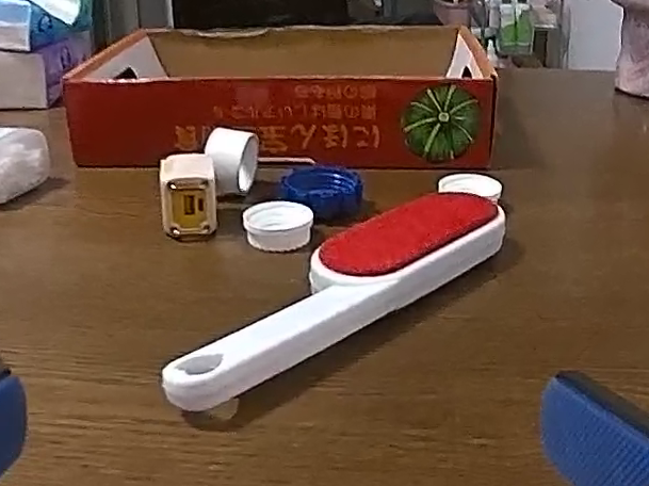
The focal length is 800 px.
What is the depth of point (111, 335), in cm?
38.3
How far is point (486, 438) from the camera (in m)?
0.30
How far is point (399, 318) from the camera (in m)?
0.39
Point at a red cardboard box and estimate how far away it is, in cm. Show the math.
Location: (346, 96)
Endpoints: (63, 98), (495, 98)
Size in pixels = 495 - 63 = 432 px
Physical size ≈ 32.6 cm
Depth = focal length * physical size / size in pixels = 800 * 32.6 / 432 = 60.4 cm
